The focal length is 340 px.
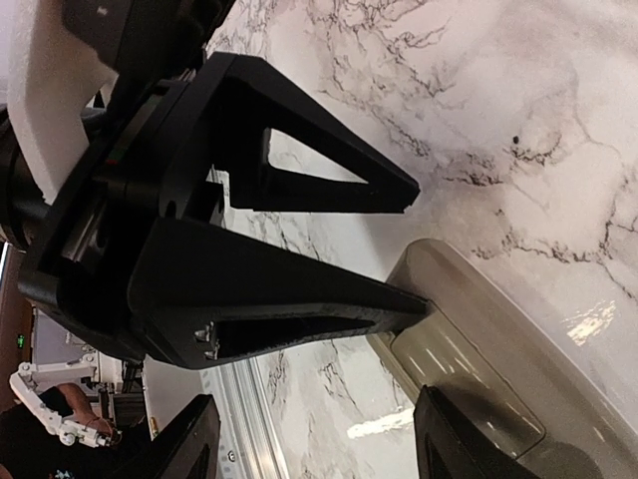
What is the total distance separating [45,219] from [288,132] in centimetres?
7.8

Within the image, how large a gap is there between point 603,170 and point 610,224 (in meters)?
0.02

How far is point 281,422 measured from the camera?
19.8cm

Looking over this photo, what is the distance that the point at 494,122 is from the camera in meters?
0.11

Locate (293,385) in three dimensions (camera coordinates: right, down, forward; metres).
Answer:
(-0.010, 0.088, 0.191)

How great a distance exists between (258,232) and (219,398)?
15.8 centimetres

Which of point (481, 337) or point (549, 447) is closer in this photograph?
point (549, 447)

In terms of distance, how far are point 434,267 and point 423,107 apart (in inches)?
2.90

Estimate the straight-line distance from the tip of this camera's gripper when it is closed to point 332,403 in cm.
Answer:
7.8

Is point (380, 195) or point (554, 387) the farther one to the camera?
point (380, 195)

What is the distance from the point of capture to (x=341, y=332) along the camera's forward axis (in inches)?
4.06

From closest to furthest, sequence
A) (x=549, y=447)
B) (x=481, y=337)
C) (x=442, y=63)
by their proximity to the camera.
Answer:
(x=549, y=447), (x=481, y=337), (x=442, y=63)

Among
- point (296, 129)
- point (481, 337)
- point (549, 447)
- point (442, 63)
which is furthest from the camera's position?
point (442, 63)

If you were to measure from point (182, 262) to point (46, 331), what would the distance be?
11.946 ft

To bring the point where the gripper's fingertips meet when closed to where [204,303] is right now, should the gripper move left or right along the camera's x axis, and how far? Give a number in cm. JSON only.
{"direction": "left", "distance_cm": 2.3}

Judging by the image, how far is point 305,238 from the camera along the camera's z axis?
197mm

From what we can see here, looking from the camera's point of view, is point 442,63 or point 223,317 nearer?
point 223,317

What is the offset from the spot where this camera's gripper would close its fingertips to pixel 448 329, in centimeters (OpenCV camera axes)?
(3.8, -2.4, 0.0)

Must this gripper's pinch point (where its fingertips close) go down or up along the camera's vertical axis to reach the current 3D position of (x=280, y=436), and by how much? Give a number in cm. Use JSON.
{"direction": "down", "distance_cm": 7.8}

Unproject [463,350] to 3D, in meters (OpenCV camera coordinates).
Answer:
(0.044, 0.033, 0.089)

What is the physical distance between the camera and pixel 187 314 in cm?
6.8

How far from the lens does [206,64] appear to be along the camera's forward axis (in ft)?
0.32

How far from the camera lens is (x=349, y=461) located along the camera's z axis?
147 millimetres

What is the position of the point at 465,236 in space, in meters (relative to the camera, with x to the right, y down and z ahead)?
(0.056, 0.000, 0.116)

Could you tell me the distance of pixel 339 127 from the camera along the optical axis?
4.33 inches

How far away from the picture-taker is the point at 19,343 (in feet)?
7.52

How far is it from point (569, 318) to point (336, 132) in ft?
0.31
